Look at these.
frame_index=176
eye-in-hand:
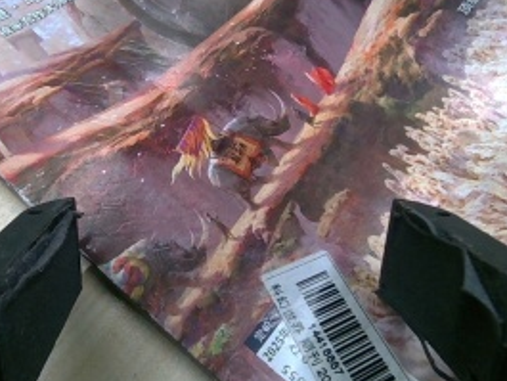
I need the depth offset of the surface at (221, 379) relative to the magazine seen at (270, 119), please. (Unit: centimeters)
-4.0 centimetres.
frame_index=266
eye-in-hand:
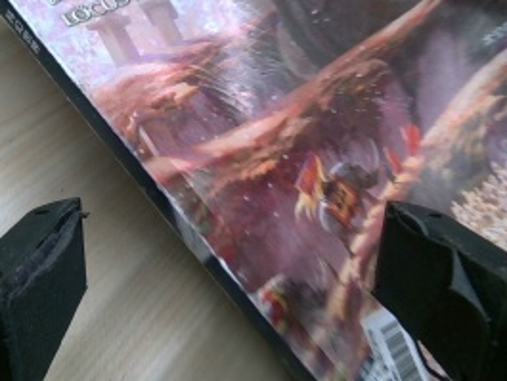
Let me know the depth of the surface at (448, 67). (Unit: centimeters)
16.3 centimetres.
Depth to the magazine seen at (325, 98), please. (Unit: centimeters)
13.2 centimetres.
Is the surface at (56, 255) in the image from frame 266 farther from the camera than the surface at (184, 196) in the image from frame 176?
No.
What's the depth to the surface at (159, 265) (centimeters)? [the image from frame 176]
10.0 centimetres.
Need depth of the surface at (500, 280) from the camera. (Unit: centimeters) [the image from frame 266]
6.9 centimetres.
